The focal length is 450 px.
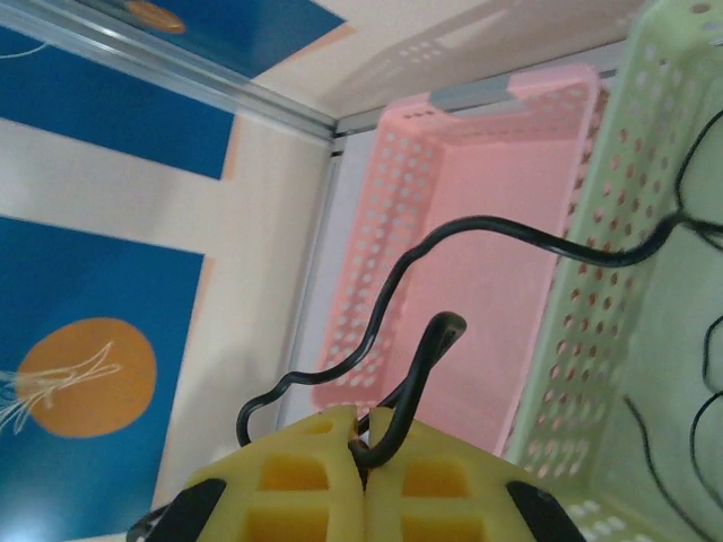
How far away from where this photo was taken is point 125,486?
62.1 cm

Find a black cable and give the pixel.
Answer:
(498, 226)

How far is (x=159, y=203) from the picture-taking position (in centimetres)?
59.8

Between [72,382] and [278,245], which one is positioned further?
[278,245]

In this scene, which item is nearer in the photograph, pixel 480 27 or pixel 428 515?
pixel 428 515

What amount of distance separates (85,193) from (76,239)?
5.9cm

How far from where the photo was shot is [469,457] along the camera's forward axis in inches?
2.76

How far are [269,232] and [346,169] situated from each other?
6.52 inches

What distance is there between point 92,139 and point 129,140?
0.137ft

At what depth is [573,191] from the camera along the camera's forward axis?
0.24 m

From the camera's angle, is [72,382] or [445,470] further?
[72,382]

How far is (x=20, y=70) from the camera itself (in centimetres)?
50.1

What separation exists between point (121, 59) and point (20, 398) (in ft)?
1.43

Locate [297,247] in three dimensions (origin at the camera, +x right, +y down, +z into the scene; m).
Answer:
(-0.099, -0.037, 0.718)

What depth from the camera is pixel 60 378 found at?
0.56 m

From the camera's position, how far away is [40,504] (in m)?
0.57

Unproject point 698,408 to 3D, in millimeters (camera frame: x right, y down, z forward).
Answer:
(186, 75, 241)

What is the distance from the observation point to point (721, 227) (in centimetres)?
24.6
